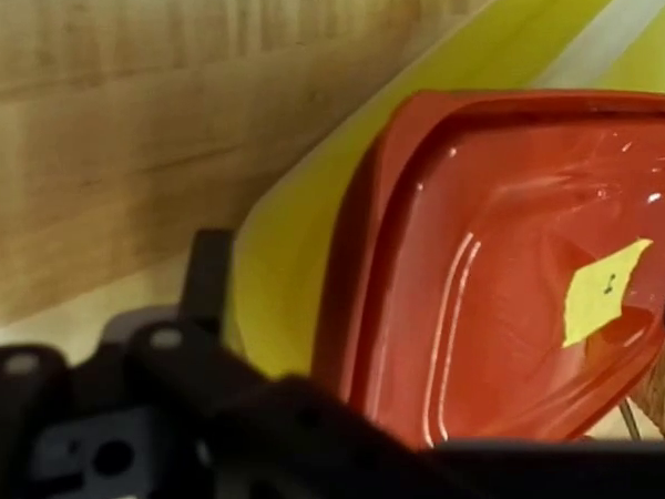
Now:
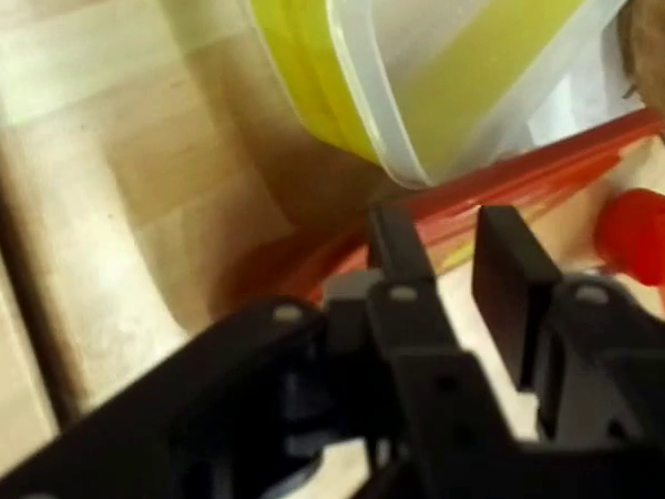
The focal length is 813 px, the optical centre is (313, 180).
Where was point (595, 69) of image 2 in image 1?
hidden
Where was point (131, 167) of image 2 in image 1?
out of view
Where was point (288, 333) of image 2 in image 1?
on the gripper
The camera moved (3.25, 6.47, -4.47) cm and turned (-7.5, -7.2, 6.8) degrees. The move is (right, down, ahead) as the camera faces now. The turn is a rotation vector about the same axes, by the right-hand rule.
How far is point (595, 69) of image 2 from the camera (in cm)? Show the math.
Match in image 1: hidden, so can't triangulate
Estimated depth ~ 49.8 cm
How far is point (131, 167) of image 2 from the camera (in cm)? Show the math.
Match in image 1: out of view, so can't triangulate
Estimated depth ~ 27.6 cm
